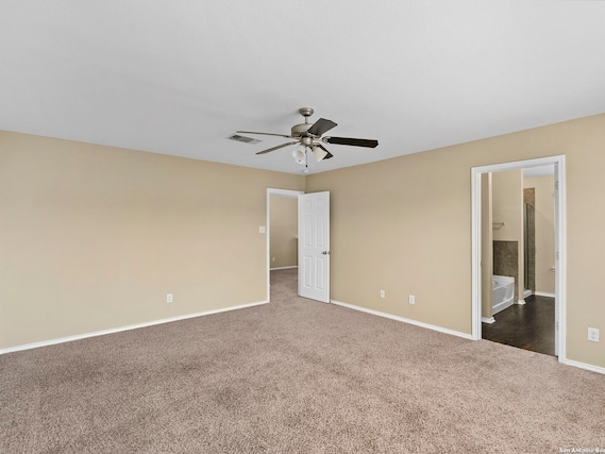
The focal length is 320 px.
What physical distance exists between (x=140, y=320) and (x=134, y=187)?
6.03 ft

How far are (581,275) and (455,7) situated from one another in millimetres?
2914

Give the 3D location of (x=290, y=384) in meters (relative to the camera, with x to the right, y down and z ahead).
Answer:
(-0.10, 1.38, 2.81)

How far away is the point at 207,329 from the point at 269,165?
2.72m

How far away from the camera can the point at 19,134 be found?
3673 millimetres

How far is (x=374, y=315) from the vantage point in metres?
4.96

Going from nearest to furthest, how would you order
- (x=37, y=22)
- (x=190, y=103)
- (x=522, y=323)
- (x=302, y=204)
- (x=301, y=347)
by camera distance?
(x=37, y=22) < (x=190, y=103) < (x=301, y=347) < (x=522, y=323) < (x=302, y=204)

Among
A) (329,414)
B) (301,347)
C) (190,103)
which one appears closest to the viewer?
(329,414)

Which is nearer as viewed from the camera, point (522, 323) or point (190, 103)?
point (190, 103)

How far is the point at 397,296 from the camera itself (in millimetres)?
4719

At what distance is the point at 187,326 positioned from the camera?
14.6 feet

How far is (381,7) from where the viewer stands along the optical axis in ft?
5.13

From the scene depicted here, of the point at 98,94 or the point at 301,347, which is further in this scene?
the point at 301,347

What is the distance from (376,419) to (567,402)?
1545mm

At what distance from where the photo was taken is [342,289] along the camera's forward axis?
18.3 feet

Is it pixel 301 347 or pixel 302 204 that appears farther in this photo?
pixel 302 204

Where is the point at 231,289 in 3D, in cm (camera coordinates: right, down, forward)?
(-118, 105, 537)

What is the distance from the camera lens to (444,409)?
237 cm

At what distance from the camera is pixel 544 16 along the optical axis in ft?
5.30

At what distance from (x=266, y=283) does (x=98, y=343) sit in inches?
105

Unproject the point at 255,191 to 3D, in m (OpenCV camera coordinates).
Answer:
(-0.82, -0.62, 5.66)

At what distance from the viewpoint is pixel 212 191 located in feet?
17.0

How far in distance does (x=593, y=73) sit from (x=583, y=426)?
2.45m
